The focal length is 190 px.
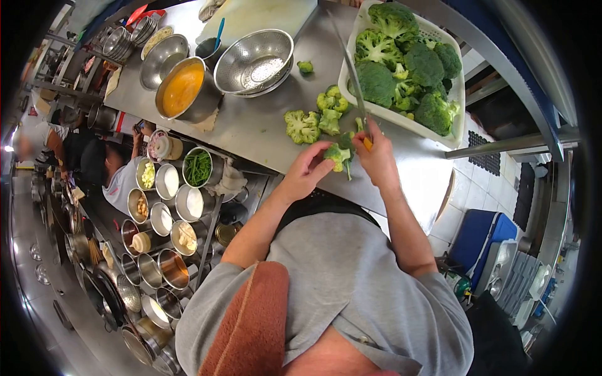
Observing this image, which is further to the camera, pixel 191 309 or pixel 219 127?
pixel 219 127

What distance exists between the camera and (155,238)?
56.2cm

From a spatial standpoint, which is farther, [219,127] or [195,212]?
[195,212]

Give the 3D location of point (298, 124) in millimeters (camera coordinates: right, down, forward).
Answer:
(17, -159, 452)

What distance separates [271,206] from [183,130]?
43.6cm

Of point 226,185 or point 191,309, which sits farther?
point 226,185

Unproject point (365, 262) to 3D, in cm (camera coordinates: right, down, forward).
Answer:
(10.4, 10.3, 24.6)

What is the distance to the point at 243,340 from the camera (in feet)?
0.42

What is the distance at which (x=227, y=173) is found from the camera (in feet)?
1.85

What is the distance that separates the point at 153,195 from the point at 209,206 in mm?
290

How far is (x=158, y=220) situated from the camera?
589 mm

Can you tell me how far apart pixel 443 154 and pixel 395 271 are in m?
0.45

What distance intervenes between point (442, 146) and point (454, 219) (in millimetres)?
1194

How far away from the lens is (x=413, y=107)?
1.253ft

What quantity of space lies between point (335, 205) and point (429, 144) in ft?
1.14

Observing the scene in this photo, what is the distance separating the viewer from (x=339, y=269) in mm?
240

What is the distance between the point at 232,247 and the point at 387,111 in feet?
1.46

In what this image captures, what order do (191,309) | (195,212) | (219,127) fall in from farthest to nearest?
(195,212) > (219,127) > (191,309)

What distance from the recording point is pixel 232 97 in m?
0.53

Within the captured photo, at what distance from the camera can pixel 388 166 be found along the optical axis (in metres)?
0.32

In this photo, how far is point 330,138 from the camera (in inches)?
19.43

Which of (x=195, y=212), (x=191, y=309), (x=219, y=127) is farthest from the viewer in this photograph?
(x=195, y=212)

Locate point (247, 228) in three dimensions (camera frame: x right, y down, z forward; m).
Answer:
(-0.090, 0.078, 0.380)
